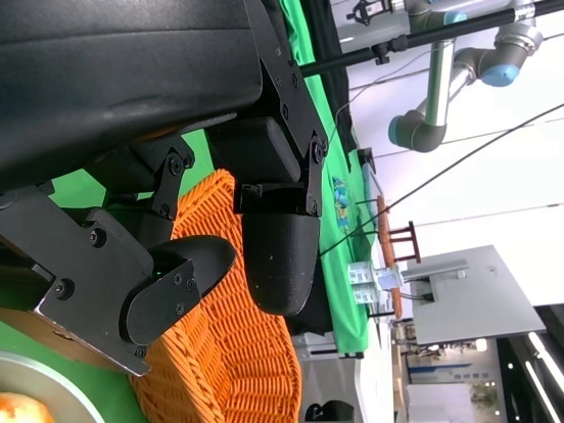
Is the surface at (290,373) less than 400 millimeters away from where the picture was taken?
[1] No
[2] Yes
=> [1]
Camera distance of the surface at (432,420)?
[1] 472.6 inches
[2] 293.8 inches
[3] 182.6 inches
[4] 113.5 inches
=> [3]
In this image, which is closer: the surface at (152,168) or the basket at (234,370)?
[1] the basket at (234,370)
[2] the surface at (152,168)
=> [2]
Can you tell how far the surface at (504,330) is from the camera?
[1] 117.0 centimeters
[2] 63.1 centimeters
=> [1]
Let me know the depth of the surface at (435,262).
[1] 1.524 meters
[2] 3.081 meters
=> [1]
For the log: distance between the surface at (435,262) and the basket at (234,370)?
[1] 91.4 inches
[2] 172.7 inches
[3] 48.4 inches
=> [3]
